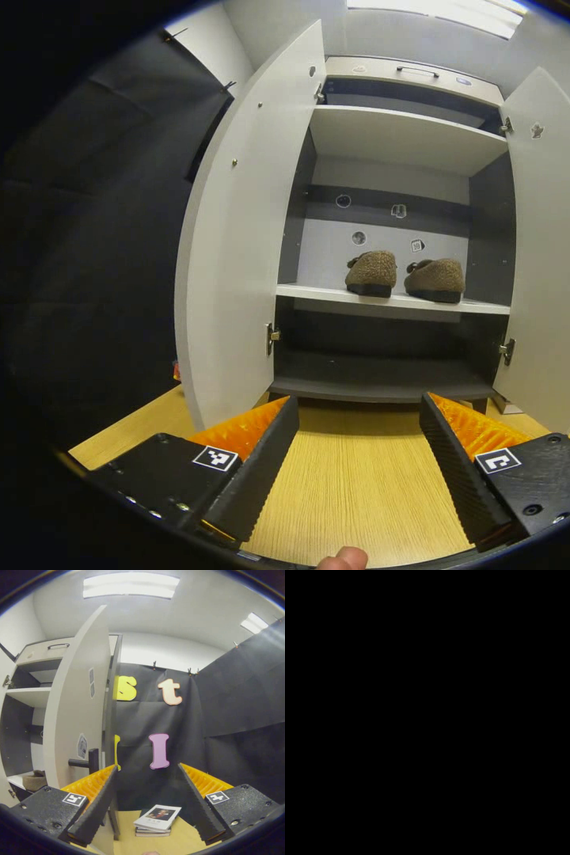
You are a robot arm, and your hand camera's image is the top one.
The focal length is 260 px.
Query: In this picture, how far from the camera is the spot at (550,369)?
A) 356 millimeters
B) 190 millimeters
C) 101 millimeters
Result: B) 190 millimeters
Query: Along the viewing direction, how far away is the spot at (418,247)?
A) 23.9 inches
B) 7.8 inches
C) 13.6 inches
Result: A) 23.9 inches
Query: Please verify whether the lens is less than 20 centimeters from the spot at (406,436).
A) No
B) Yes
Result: A) No
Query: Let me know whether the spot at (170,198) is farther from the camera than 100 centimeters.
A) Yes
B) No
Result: B) No
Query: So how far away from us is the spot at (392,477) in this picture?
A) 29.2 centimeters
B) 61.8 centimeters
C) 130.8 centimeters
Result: A) 29.2 centimeters
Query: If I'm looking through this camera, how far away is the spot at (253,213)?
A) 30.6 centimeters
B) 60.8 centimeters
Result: A) 30.6 centimeters
